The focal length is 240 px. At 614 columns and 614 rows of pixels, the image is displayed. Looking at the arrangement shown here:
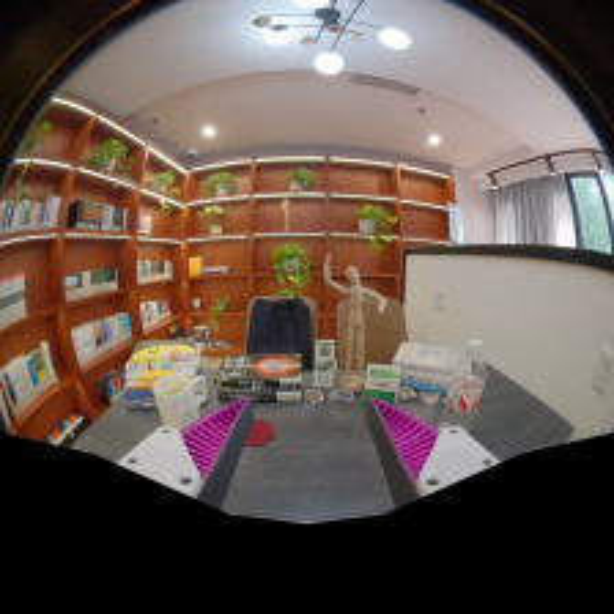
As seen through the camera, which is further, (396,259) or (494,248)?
(396,259)

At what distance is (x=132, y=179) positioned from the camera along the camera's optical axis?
4.550 feet

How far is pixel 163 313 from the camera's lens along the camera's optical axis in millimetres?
2226

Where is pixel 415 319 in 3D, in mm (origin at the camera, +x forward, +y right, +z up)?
(1336, 642, -78)

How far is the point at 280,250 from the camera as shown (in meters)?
2.364

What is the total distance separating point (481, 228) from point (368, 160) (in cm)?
154.5

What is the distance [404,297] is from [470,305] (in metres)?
0.694

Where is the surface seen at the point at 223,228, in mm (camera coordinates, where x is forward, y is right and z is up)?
(2471, -945, 864)

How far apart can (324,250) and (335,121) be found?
1369 millimetres

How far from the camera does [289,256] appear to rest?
2.375m

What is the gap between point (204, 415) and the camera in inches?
18.73

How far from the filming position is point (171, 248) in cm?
239.7

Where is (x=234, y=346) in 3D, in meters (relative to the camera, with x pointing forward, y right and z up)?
(2.721, -0.869, -0.479)

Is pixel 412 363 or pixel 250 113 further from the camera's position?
pixel 250 113

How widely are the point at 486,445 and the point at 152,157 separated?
2866mm

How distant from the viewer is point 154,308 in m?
2.056

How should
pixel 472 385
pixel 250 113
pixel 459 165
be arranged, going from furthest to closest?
pixel 459 165, pixel 250 113, pixel 472 385

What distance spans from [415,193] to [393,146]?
0.622m

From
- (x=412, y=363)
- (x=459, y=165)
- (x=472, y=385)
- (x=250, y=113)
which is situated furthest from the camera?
(x=459, y=165)

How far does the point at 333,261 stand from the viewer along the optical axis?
2542mm

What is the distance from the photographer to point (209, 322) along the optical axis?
269.9 centimetres

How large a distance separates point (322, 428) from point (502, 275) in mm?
739

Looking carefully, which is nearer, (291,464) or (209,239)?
(291,464)
